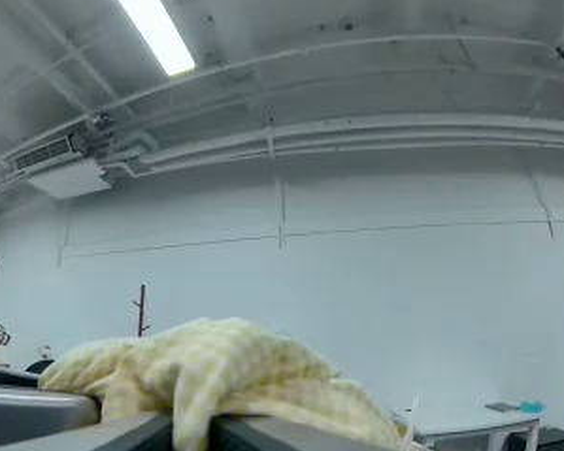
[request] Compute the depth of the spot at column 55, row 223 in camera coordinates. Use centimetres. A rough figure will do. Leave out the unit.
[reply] 278
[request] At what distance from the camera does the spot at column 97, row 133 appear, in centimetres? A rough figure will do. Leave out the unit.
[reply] 235
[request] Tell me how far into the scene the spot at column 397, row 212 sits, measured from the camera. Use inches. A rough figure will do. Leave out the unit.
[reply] 94
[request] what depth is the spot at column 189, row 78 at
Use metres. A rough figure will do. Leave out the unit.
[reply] 1.74
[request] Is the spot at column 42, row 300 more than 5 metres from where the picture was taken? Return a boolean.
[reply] False
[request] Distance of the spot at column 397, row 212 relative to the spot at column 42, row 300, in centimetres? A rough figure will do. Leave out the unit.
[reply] 374
